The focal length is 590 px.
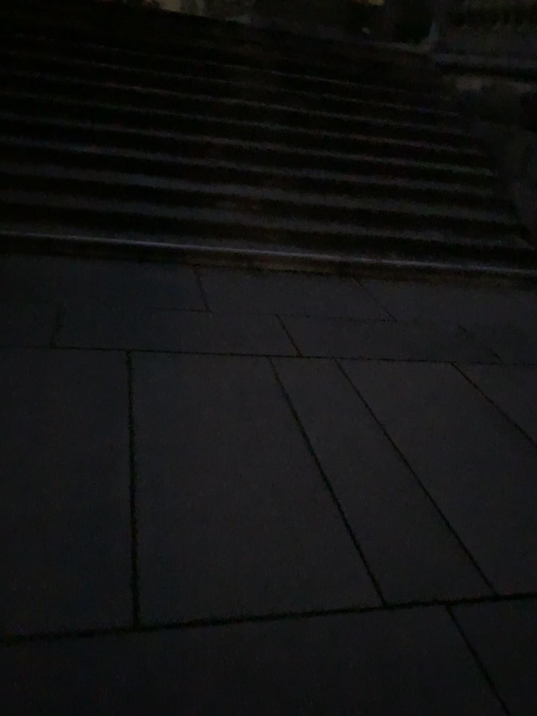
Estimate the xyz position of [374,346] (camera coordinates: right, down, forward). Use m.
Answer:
(0.67, -0.02, 3.69)

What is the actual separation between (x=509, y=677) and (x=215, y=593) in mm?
864

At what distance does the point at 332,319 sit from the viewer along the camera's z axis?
4.02 m

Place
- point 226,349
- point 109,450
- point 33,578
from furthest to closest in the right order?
point 226,349 > point 109,450 > point 33,578

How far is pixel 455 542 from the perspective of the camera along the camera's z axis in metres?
2.13

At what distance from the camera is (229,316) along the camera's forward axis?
3766 mm

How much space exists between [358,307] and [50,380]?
2.34m

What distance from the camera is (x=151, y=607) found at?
168 centimetres

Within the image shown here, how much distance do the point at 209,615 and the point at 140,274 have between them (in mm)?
2915

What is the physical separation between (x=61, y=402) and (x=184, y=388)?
57 cm

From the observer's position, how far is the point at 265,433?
8.55 feet

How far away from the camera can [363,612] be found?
5.84ft

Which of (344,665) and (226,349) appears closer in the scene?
(344,665)

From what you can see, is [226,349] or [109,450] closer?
[109,450]

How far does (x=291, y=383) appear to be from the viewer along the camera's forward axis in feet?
10.0

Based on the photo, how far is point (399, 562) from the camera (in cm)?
200

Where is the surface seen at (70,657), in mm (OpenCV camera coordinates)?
(-506, 786, 1513)

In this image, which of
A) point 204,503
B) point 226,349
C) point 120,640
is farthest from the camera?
point 226,349

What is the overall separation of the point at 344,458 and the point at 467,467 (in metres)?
0.56

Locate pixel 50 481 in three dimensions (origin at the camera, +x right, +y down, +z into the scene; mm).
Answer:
(-770, 464, 2096)

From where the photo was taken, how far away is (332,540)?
6.72ft

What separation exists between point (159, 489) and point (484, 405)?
1865mm
